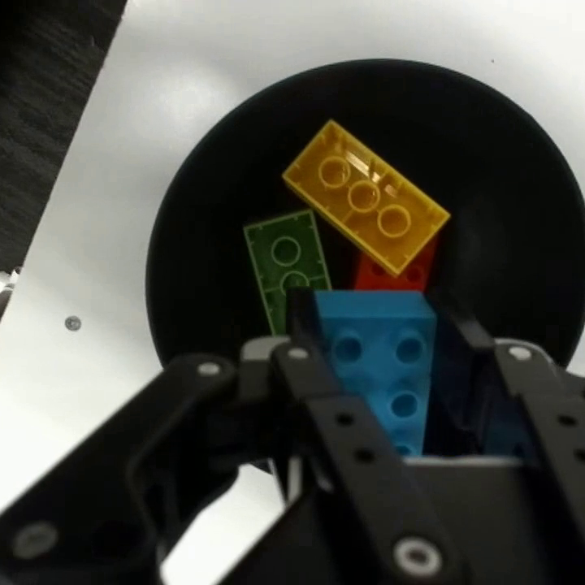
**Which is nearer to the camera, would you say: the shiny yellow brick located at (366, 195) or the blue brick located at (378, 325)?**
The blue brick.

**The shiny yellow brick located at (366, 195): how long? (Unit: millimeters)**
62 mm.

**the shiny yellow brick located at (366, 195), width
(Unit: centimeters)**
3.2 cm.

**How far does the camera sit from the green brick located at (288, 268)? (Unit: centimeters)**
26.7 cm.

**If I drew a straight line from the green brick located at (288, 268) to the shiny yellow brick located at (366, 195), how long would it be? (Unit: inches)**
1.9 in.

